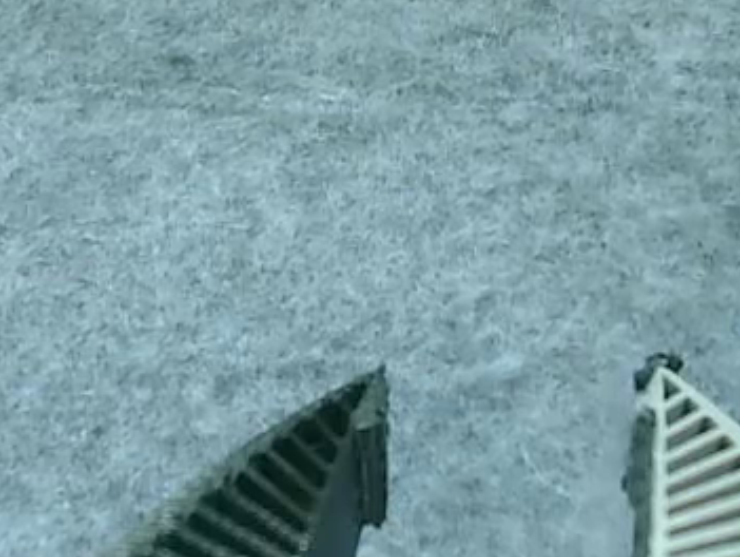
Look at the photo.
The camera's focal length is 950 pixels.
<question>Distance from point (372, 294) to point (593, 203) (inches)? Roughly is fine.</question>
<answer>2</answer>
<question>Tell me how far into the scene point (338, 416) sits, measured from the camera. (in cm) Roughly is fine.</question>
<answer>12</answer>
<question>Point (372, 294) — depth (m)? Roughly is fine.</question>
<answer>0.18</answer>
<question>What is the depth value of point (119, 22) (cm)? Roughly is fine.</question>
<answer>23</answer>
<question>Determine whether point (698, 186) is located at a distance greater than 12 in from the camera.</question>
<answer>nope</answer>
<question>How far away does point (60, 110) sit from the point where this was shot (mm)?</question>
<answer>225</answer>
